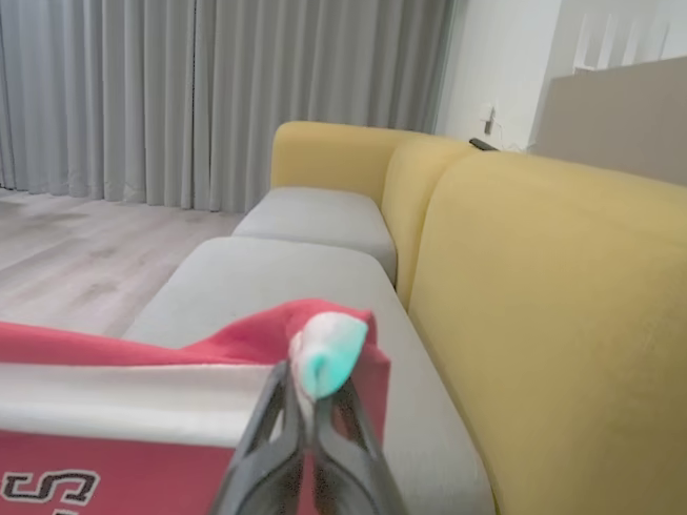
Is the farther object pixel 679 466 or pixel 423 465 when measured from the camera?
pixel 423 465

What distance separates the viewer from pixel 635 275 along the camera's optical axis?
51.7 cm

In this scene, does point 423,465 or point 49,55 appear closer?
point 423,465

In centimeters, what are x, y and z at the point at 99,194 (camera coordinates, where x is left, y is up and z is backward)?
(170.8, 44.0, -360.7)

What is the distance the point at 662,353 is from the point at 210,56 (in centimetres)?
343.8

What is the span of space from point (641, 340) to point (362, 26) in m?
3.27

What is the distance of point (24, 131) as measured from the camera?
3.50 m

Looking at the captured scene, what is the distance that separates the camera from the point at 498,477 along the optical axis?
0.66 meters

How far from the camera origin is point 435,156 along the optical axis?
1.69m

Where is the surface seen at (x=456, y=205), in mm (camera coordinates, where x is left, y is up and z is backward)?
(-254, 114, -1231)

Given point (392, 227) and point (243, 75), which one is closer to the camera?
point (392, 227)

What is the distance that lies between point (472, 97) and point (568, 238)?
80.41 inches

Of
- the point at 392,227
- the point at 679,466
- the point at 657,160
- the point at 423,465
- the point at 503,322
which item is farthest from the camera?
the point at 392,227

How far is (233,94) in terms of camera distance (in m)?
3.49

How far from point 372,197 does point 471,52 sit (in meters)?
0.82

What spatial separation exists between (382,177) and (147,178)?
1.77m

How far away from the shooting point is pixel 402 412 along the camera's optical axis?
27.61 inches

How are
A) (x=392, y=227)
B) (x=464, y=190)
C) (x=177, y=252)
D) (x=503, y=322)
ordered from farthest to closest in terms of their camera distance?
(x=177, y=252) → (x=392, y=227) → (x=464, y=190) → (x=503, y=322)

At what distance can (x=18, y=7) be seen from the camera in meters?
3.34

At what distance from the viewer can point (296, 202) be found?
7.387 feet

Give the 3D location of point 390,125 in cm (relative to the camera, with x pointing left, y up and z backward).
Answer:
(-29.9, 84.0, -354.3)

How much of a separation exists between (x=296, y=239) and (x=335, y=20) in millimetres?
2187

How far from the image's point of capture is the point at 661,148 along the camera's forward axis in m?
1.05
